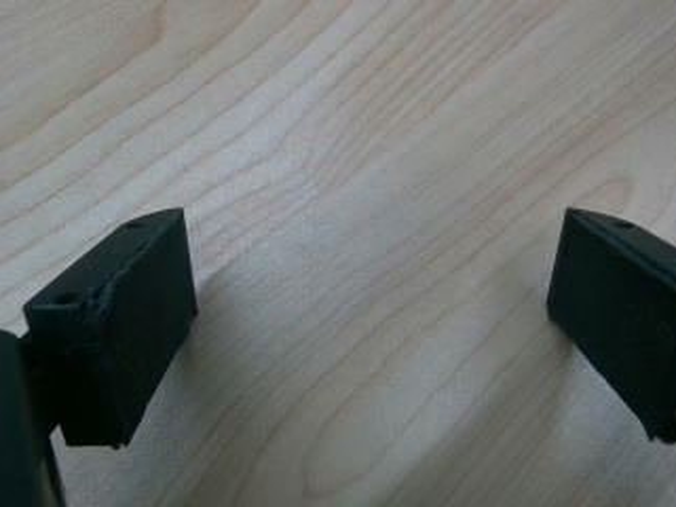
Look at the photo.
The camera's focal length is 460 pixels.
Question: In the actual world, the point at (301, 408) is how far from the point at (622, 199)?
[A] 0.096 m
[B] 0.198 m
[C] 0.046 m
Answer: A

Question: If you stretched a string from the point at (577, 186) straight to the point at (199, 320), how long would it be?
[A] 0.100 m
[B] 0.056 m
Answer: A

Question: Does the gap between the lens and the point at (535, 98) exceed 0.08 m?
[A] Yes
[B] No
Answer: A

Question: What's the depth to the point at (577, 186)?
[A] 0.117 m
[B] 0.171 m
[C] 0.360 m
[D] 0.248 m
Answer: A

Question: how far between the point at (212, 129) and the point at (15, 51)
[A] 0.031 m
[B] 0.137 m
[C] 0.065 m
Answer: C

